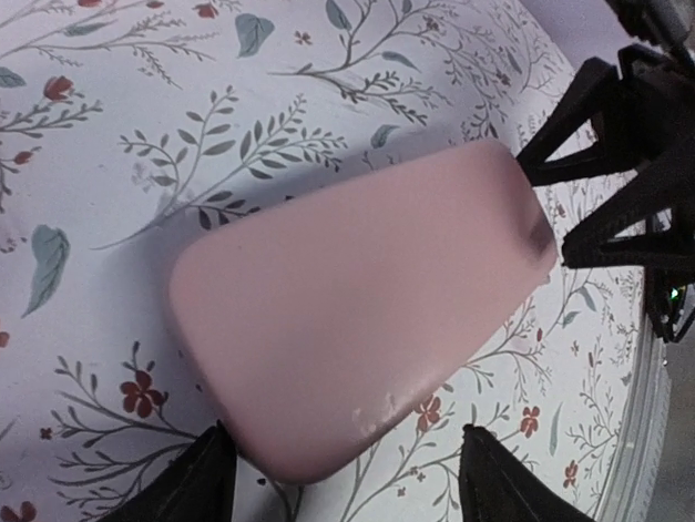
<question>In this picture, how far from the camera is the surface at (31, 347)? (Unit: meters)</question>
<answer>0.079 meters.</answer>
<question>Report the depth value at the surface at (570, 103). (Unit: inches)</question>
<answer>5.9 inches.</answer>
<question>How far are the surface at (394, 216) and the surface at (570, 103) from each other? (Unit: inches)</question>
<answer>4.6 inches.</answer>
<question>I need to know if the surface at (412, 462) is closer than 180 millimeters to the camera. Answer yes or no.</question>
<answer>Yes.</answer>
